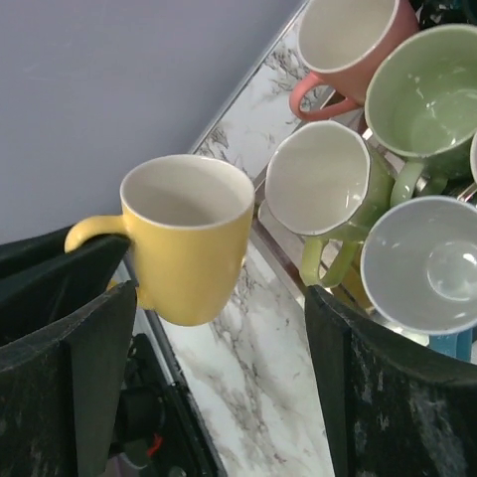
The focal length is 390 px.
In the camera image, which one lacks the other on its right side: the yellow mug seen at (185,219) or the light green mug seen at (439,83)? the light green mug
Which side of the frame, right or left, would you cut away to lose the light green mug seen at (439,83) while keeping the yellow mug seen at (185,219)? right
